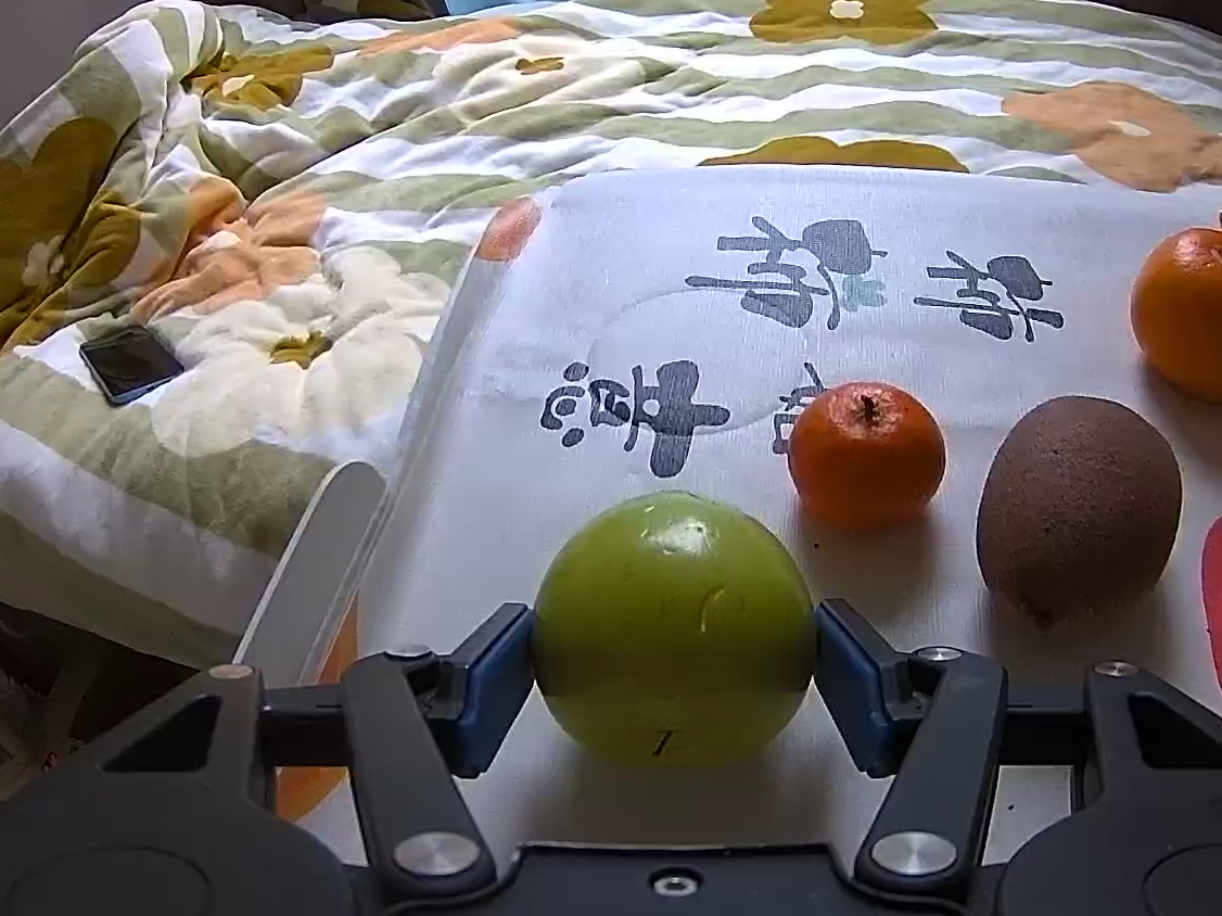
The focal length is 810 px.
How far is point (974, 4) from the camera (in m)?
1.01
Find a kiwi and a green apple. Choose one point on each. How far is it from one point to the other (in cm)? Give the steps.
Kiwi: at (1083, 486), depth: about 16.3 cm
Green apple: at (674, 637), depth: about 12.6 cm
Offset across the image: about 9.3 cm
Depth offset = 16.3 - 12.6 = 3.7 cm
Distance = sqrt(offset across the image^2 + depth offset^2) = sqrt(9.3^2 + 3.7^2) = 10.0 cm
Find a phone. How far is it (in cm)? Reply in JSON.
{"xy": [131, 358], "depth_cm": 62.2}
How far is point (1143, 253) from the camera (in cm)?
28.2
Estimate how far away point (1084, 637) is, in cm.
17.3
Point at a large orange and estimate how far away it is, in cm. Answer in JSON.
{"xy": [1210, 305], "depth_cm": 20.3}
